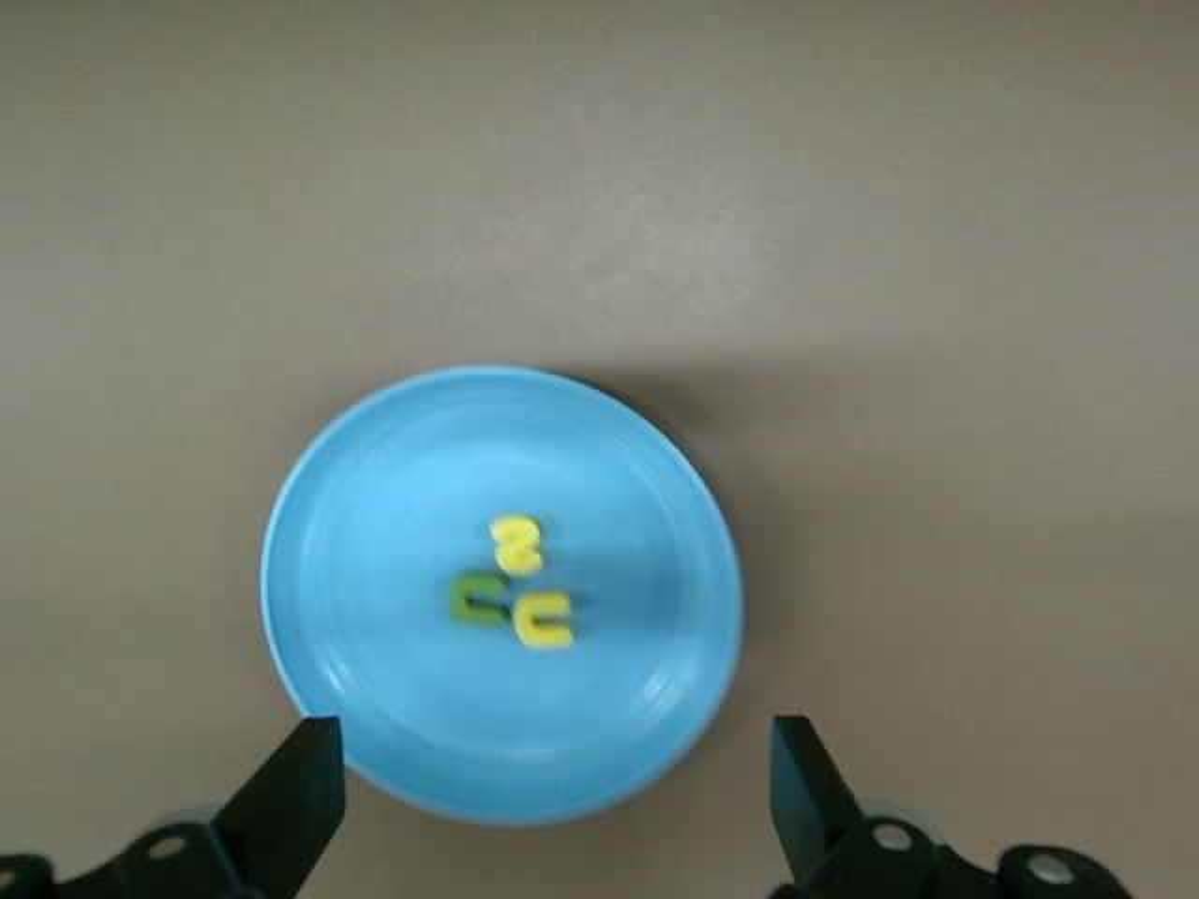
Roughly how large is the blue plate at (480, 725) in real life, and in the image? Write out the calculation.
Physical size ≈ 19.7 cm
Opposite edges: (263, 595), (740, 595)
Apparent size = 740 − 263 = 477 px
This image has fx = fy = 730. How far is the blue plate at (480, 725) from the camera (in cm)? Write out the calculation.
Distance = focal length × physical size / apparent size = 730 × 19.7 / 477 = 30.1 cm
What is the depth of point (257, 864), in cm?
11.4
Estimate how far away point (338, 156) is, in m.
0.29
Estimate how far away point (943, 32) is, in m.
0.27
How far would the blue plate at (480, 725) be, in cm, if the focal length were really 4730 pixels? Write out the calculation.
Distance = focal length × physical size / apparent size = 4730 × 19.7 / 477 = 195.3 cm
